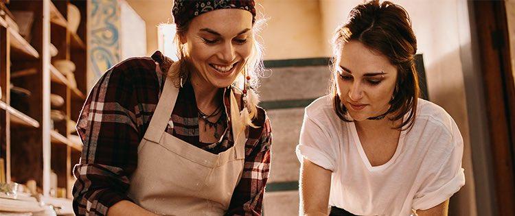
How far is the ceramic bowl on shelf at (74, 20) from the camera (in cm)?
535.5
